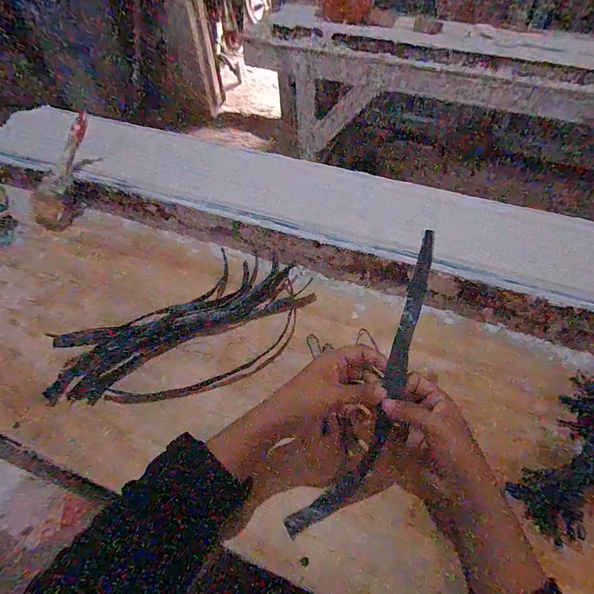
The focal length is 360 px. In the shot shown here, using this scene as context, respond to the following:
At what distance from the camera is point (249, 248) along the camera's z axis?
1.959 ft

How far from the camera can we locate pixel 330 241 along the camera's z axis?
531 millimetres

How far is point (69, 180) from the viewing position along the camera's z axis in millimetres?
646

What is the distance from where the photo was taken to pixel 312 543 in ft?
1.095

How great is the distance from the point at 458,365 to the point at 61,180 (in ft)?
2.288

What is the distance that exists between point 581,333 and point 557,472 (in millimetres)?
205

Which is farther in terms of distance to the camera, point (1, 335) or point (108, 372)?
point (1, 335)

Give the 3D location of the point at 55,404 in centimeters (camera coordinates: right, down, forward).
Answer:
(-28.5, 12.9, 43.1)

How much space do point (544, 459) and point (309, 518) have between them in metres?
0.261

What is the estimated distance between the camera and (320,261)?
0.565m

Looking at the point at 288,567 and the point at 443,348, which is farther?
the point at 443,348

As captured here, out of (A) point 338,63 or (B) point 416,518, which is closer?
(B) point 416,518

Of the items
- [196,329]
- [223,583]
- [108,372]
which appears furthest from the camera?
[196,329]

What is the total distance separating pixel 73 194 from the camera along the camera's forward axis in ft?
2.115

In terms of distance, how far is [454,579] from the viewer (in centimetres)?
29.8

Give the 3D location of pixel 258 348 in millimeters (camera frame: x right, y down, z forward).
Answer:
(-51, 71, 485)

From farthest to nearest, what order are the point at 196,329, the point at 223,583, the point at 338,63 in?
the point at 338,63
the point at 196,329
the point at 223,583

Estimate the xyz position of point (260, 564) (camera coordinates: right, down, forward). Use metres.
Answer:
(-0.034, 0.251, 0.323)

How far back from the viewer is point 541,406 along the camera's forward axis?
40.9 centimetres

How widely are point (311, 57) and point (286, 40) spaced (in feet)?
0.507

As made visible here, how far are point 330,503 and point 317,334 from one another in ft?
0.691

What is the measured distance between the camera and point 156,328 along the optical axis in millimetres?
482

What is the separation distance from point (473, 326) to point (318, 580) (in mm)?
360
